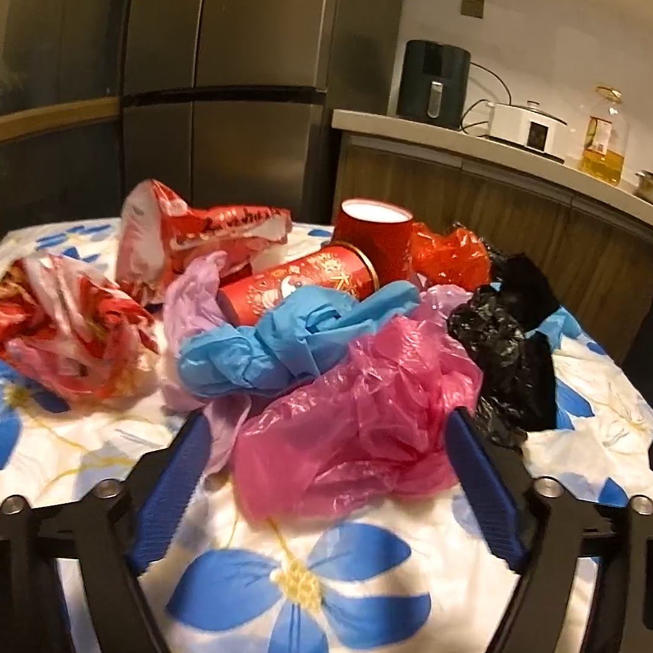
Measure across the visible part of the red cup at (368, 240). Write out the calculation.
Actual size ≈ 5.5 cm
Opposite edges: (333, 233), (411, 250)
Apparent size = sqrt((411 - 333)^2 + (250 - 233)^2) = 80 px
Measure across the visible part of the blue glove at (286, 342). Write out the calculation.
Actual size ≈ 11.9 cm
Opposite edges: (185, 387), (413, 287)
Apparent size = sqrt((413 - 185)^2 + (387 - 287)^2) = 249 px
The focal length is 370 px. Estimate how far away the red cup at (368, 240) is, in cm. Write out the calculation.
Distance from the camera = focal length * actual size / apparent size = 370 * 5.5 / 80 = 25.4 cm
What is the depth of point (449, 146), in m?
0.764
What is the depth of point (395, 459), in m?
0.142
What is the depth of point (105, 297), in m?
0.158
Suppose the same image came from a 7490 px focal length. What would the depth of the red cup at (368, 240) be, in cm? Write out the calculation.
Distance from the camera = focal length * actual size / apparent size = 7490 * 5.5 / 80 = 514.9 cm
